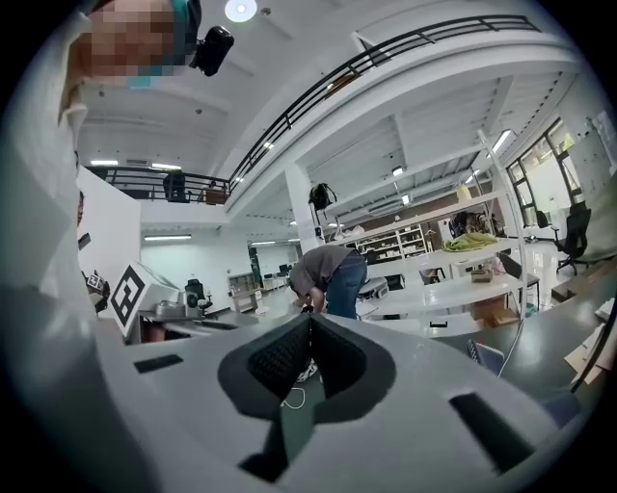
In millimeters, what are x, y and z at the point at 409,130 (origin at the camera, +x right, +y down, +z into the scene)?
(1642, -1850, 1755)

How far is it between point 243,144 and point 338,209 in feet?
14.004

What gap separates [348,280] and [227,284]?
14.853 feet

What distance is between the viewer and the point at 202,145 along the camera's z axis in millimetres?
4057

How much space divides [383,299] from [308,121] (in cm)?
245.9

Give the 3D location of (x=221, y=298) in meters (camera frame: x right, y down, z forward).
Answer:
(-2.763, 1.741, 4.002)

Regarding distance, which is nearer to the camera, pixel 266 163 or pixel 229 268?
pixel 266 163

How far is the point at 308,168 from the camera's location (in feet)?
8.219

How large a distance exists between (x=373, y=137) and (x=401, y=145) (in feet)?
1.834

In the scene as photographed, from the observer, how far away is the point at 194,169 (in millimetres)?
4938

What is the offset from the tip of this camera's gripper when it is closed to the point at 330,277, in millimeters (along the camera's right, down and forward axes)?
(154, 196, 901)

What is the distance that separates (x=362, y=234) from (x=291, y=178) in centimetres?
125.0

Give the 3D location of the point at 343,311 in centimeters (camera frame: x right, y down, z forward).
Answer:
(23.7, 47.8, 93.9)

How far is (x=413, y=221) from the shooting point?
1224 mm

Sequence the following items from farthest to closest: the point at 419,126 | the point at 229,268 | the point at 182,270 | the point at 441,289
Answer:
the point at 229,268, the point at 182,270, the point at 419,126, the point at 441,289

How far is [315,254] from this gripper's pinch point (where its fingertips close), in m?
1.086

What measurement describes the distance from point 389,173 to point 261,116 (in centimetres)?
373.2

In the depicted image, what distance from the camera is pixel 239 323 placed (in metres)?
2.993

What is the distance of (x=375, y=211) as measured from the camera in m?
5.591

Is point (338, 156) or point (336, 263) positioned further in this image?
point (338, 156)

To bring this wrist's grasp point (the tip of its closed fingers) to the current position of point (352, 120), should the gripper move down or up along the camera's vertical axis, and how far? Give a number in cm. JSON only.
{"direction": "up", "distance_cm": 144.0}

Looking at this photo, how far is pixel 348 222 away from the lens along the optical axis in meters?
5.979

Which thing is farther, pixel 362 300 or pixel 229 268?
pixel 229 268

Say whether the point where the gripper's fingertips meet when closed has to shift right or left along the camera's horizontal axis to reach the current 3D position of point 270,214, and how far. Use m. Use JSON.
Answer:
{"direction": "left", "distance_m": 1.183}

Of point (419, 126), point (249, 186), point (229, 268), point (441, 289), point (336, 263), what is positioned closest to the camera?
point (336, 263)

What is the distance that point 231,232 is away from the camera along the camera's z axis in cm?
472.5

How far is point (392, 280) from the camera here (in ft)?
8.025
